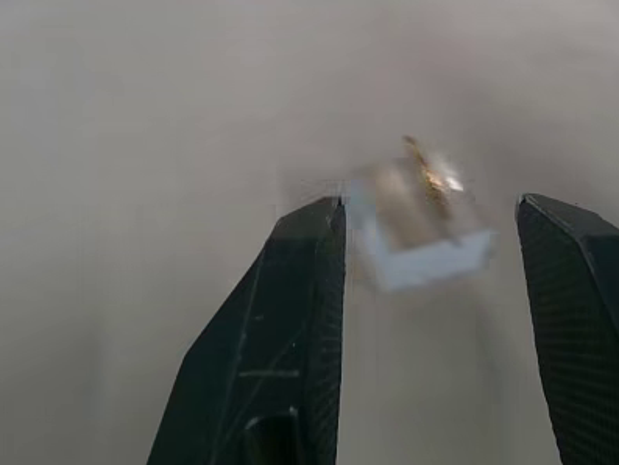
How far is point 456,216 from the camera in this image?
148 mm

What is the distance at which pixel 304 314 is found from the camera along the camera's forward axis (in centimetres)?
7.0

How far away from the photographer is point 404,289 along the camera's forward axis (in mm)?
152

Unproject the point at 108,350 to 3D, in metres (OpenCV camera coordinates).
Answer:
(-0.044, 0.026, 0.142)

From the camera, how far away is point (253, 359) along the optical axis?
67 mm

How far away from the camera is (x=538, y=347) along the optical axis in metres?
0.088

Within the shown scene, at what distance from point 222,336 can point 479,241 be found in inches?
3.58

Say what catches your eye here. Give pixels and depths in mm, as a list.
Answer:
- coin [424,169]: 166 mm

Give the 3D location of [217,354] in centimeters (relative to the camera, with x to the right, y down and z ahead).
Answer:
(-1.0, 1.3, 6.9)

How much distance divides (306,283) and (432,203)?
85mm

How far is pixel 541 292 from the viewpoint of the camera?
0.290 ft

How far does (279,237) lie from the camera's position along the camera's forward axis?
81mm

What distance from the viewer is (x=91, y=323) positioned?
14.7cm
